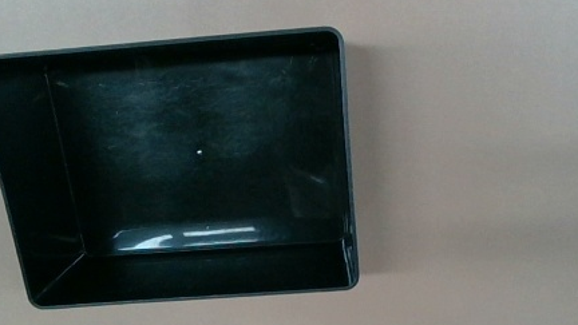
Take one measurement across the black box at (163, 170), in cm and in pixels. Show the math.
Real span ≈ 32.8 cm
Edge pixels: (0, 183), (348, 157)
Span in the image = √((348 − 0)² + (183 − 157)²) = 349 px
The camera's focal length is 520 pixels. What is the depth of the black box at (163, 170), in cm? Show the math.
Distance from the camera = focal length × real span ÷ span in the image = 520 × 32.8 ÷ 349 = 48.9 cm
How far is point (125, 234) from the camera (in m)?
0.57
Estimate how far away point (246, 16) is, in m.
0.52
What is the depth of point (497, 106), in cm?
54.0
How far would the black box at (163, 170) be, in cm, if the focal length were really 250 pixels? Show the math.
Distance from the camera = focal length × real span ÷ span in the image = 250 × 32.8 ÷ 349 = 23.5 cm
